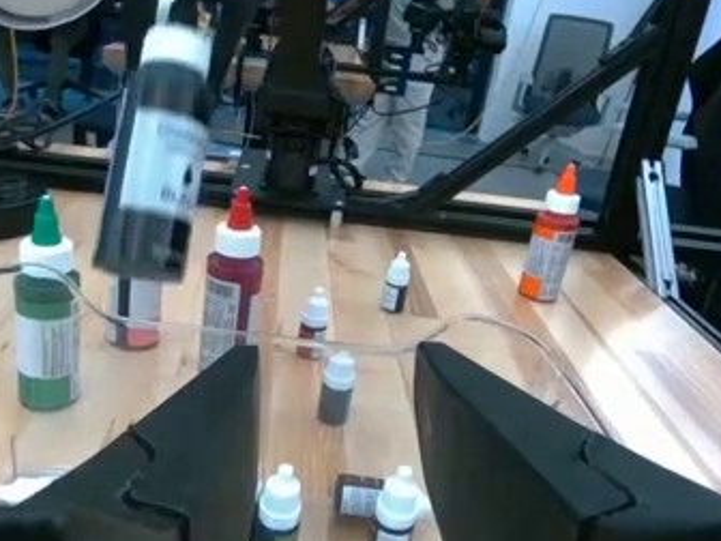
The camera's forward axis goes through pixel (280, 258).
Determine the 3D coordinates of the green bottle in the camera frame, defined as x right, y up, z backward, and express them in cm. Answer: (-12.4, -2.6, -37.1)
